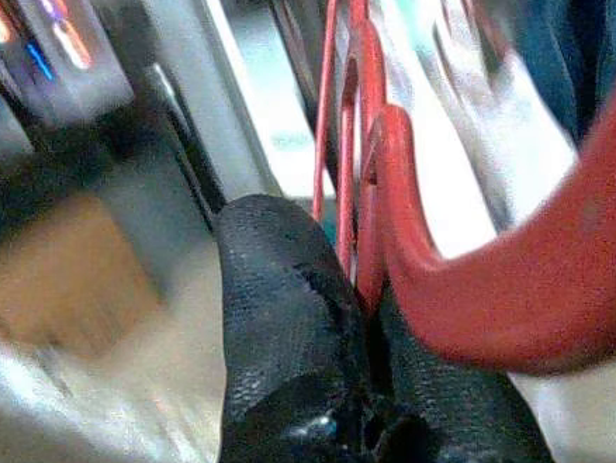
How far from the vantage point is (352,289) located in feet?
0.247

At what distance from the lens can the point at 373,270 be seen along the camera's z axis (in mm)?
82

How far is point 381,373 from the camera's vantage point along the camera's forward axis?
69 millimetres

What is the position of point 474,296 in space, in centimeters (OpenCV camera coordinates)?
(1.7, 0.7, 5.8)

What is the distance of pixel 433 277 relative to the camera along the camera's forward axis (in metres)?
0.062

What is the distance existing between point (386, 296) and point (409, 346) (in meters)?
0.010

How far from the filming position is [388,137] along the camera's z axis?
7.5cm

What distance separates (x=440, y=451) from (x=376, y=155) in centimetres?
3.9

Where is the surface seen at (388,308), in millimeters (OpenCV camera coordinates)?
(10, 10, 73)

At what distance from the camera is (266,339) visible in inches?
2.54

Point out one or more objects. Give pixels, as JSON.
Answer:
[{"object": "red hanger", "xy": [539, 263]}]

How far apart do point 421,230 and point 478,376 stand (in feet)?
0.057

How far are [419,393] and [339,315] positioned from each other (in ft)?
0.040

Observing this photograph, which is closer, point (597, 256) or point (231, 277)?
point (597, 256)

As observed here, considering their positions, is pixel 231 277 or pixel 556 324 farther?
pixel 231 277

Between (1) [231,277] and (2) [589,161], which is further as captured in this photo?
(1) [231,277]

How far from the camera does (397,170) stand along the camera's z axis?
7.1cm

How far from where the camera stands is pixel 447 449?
61 millimetres
